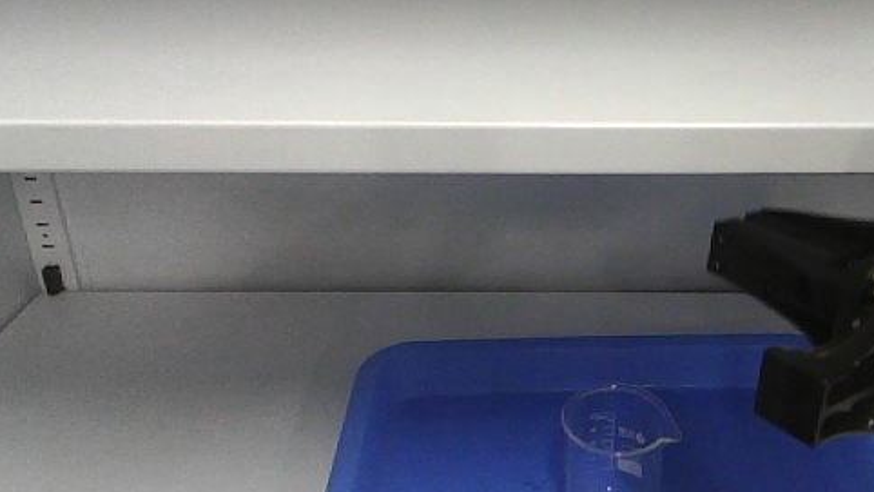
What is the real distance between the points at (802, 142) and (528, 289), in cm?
46.6
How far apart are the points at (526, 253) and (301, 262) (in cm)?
18.7
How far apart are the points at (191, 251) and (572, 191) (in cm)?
32.2
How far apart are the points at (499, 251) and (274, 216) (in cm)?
18.5
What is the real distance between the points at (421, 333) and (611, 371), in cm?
16.3
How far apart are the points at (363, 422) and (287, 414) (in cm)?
8.3
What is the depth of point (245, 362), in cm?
65.7
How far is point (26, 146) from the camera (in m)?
0.31
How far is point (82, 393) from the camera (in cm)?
61.8
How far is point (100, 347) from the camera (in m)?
0.67
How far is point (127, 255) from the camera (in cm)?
74.3
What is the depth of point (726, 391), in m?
0.62
